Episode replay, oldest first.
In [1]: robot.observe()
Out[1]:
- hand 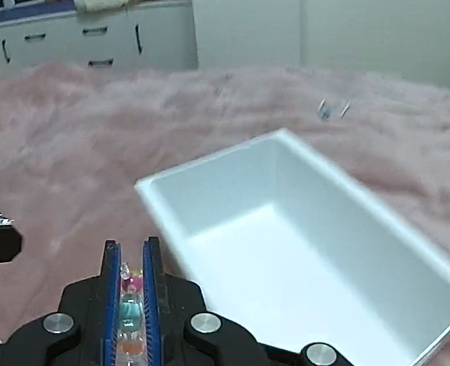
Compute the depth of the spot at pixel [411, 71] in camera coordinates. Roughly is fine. That's 133 centimeters.
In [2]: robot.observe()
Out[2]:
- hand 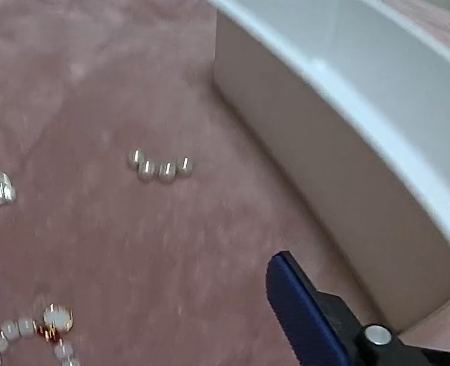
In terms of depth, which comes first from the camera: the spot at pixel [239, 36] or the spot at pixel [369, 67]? the spot at pixel [239, 36]
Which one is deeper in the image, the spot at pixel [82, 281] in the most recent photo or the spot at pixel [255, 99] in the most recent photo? The spot at pixel [255, 99] in the most recent photo is the more distant one.
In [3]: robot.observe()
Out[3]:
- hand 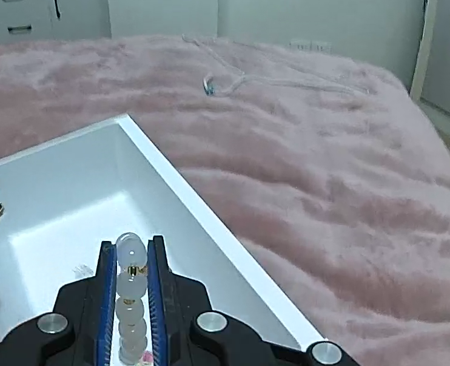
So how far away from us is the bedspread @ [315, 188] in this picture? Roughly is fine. Its depth is about 44 centimeters.
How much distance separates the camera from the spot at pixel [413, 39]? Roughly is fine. Approximately 130 centimeters.
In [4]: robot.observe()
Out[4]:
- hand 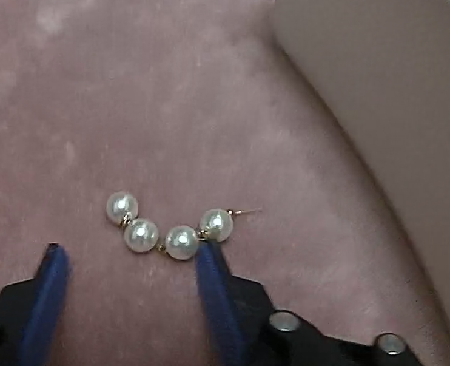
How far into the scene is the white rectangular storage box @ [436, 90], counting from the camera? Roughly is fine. The depth is 10 centimeters.
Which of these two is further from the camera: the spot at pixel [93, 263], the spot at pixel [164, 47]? The spot at pixel [164, 47], by depth.
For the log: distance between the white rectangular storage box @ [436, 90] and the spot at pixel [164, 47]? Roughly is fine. Straight line: 13 centimeters.
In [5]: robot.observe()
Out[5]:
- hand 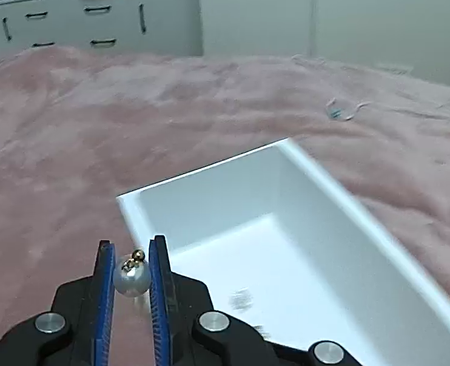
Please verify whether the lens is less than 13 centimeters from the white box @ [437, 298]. nope
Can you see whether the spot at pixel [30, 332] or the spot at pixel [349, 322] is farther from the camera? Probably the spot at pixel [349, 322].
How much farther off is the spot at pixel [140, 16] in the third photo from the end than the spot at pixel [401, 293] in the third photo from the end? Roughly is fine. Looks like 85 centimeters.
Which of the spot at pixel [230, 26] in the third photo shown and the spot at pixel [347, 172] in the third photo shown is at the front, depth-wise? The spot at pixel [347, 172] in the third photo shown, it seems.
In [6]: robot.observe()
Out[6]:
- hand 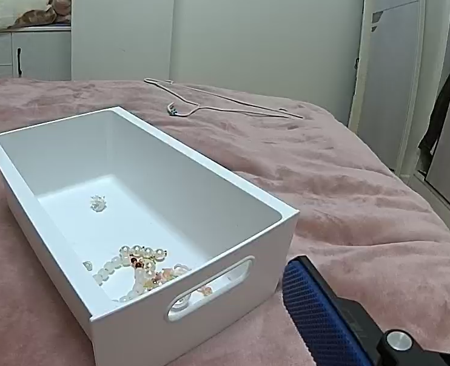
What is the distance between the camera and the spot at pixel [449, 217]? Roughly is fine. Approximately 158 centimeters.
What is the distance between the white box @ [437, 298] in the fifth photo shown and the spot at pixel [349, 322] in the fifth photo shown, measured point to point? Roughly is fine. Straight line: 11 centimeters.
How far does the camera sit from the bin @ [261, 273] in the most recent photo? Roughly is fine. 31 centimeters, roughly.
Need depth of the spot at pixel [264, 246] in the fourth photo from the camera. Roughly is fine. The camera is 13 centimeters from the spot at pixel [264, 246] in the fourth photo.
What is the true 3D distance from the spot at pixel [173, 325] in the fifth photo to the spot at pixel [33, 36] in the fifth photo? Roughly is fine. That's roughly 199 centimeters.
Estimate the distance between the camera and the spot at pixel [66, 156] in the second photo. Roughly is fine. Around 26 centimeters.
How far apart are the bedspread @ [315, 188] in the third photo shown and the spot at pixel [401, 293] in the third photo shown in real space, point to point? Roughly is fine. Approximately 17 centimeters.
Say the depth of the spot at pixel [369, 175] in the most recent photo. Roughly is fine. Roughly 56 centimeters from the viewpoint.
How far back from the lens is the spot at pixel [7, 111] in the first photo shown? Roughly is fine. The depth is 61 centimeters.
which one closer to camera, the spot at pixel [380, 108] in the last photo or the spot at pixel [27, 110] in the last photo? Pretty sure it's the spot at pixel [27, 110] in the last photo.
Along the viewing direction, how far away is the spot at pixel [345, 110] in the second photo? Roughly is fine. It's about 20 centimeters away.
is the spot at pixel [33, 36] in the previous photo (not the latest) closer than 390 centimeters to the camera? yep
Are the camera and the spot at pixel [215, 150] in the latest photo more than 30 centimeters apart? yep
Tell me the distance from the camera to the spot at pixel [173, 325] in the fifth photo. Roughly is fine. It's about 8 centimeters away.
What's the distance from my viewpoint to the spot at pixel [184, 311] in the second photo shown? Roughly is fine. Close to 21 centimeters.
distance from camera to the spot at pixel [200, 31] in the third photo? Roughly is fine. It's 123 centimeters away.
